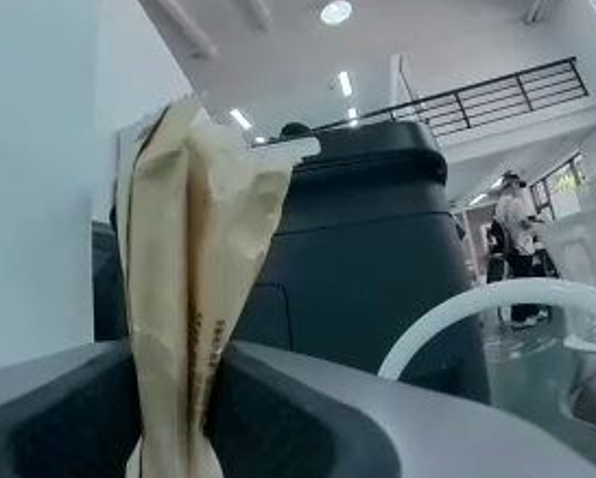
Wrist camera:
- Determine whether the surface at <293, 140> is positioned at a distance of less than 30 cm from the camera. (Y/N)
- N
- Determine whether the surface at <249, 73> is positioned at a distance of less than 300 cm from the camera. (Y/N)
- N
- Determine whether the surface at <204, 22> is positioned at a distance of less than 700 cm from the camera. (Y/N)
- Y
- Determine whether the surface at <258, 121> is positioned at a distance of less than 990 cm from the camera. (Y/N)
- Y
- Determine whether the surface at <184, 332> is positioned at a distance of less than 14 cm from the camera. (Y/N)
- Y
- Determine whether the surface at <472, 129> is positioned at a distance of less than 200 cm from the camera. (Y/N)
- N
